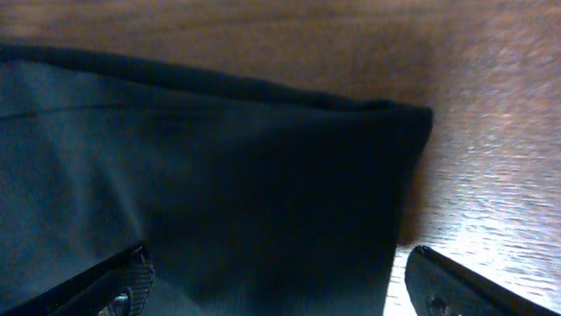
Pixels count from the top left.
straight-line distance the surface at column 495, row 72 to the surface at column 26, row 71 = 19 cm
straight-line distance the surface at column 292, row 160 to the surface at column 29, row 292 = 18 cm
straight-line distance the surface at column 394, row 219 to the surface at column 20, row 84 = 18 cm
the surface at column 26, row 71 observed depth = 13 cm
